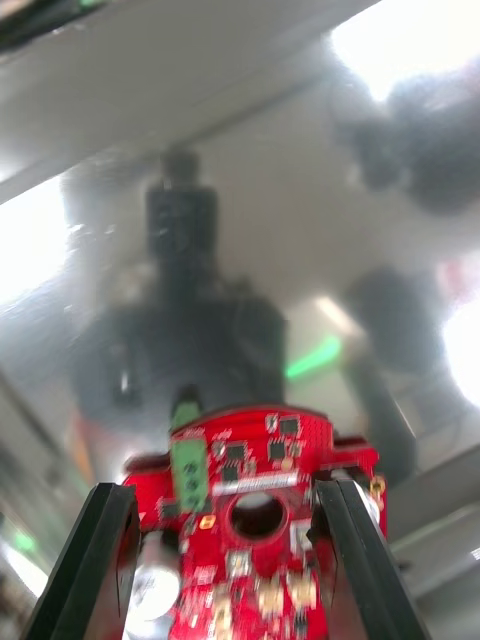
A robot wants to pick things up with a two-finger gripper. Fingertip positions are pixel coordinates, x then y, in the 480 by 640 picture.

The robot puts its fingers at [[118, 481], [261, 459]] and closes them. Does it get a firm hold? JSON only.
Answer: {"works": true}

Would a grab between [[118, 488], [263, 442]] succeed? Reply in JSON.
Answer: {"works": true}

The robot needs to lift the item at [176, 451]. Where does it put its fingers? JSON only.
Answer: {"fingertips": [[138, 476], [241, 453]]}

